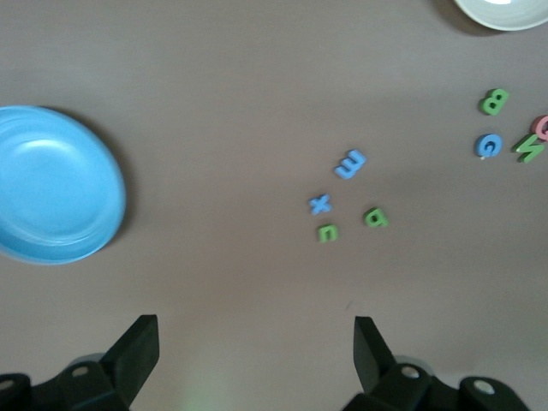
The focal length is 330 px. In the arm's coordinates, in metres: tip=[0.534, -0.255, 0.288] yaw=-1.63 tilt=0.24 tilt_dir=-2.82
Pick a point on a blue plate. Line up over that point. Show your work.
Blue plate: pixel (62, 183)
Going straight down, the gripper lands at: (248, 187)
Gap right in the picture ≈ -0.236 m
Gap up in the picture ≈ 0.015 m
Picture right, in the arm's axes = (cos(yaw), sin(yaw)) = (cos(-1.63), sin(-1.63)) = (-0.059, -0.998)
Picture up, in the arm's axes = (-sin(yaw), cos(yaw)) = (0.998, -0.059)
Move = gap right × picture right + gap up × picture up = -0.236 × (-0.059, -0.998) + 0.015 × (0.998, -0.059) = (0.029, 0.235) m
Target = tip + move = (0.534, -0.255) + (0.029, 0.235) = (0.563, -0.020) m
Distance to move = √(0.029² + 0.235²) = 0.237 m
Lined up to begin with (within 0.02 m)? 0.237 ≥ 0.02, so no
